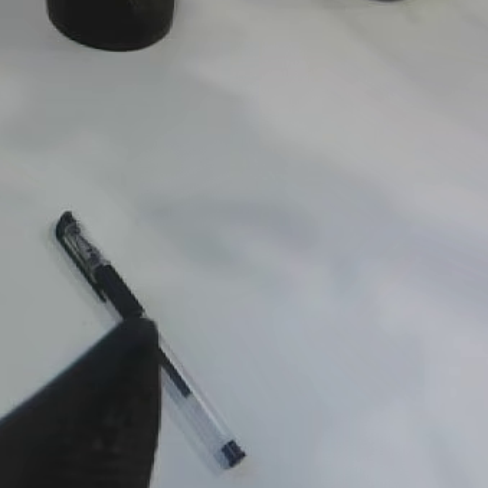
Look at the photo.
Query: Measure the gap from the fingertips to the pen at 100,274.
Result: The fingertips are 24.9 cm from the pen at 100,274.
